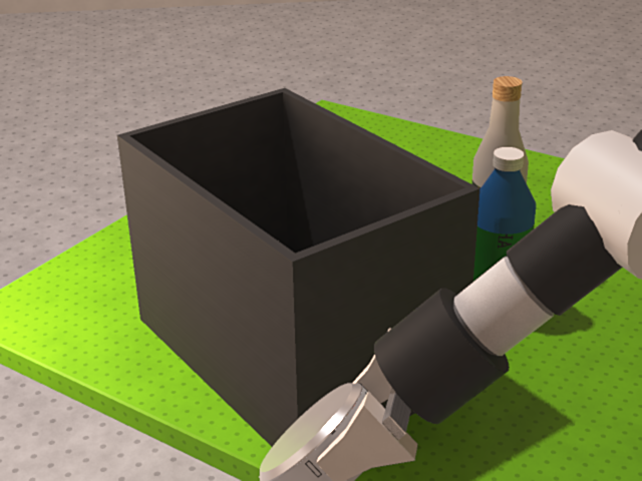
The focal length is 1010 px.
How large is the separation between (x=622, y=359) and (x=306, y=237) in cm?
36.3

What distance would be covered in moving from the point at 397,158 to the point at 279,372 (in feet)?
0.774

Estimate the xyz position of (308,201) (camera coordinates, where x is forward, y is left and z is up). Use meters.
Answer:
(1.107, 0.014, 0.042)

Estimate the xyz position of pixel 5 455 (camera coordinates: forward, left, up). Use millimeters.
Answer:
(1970, 616, -420)

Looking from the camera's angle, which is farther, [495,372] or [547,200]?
[547,200]

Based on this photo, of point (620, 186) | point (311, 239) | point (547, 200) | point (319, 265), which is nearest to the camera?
point (620, 186)

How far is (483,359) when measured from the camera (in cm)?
56.0

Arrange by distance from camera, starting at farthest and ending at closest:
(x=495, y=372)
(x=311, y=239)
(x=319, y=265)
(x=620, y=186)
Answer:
(x=311, y=239) > (x=319, y=265) > (x=495, y=372) > (x=620, y=186)

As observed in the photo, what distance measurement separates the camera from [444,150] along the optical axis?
1.459 meters

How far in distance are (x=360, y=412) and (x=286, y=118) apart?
23.33 inches

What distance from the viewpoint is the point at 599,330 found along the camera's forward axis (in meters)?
1.071

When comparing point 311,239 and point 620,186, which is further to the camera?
point 311,239

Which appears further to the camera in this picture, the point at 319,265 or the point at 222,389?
the point at 222,389

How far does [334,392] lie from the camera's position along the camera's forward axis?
0.643 metres

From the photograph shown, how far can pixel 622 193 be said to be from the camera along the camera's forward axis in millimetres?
524

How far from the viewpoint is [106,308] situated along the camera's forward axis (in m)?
1.120

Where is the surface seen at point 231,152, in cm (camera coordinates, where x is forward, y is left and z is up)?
(107.1, 9.5, 9.3)

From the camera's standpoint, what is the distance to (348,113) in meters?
1.581

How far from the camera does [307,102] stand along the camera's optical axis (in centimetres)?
105.3

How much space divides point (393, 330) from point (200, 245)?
1.164 ft

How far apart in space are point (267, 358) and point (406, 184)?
0.216m

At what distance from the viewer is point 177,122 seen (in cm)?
101.4

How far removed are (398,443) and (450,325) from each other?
72mm
